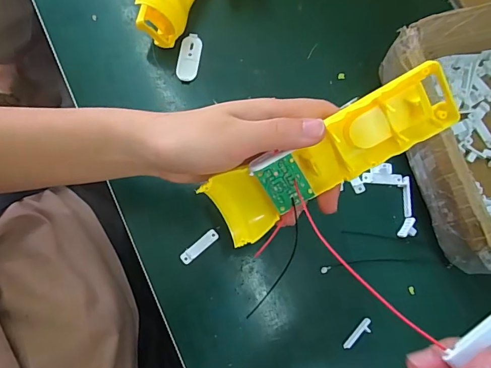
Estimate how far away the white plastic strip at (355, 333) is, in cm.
32.8
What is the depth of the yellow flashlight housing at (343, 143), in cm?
25.3
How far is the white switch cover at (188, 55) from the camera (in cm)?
39.0
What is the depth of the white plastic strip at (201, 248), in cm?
34.5
